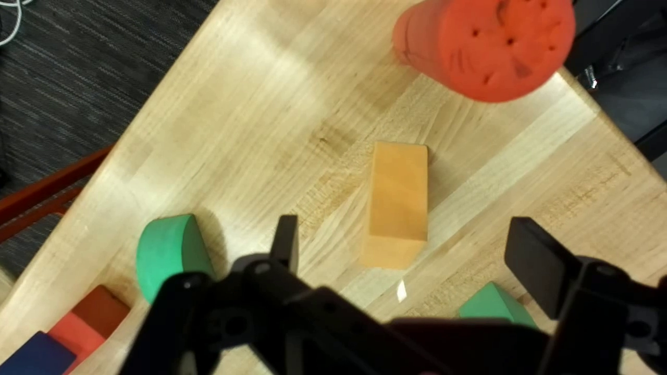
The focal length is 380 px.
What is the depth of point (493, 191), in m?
0.285
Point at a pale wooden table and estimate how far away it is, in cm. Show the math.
Location: (250, 114)
Edge pixels: (78, 196), (628, 142)
Apparent span = sqrt((628 - 78)^2 + (196 - 142)^2) = 553 px
Physical span: about 41.2 cm
Distance from the camera = focal length * physical span / apparent span = 380 * 41.2 / 553 = 28.3 cm
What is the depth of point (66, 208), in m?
1.238
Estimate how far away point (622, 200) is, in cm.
28.1
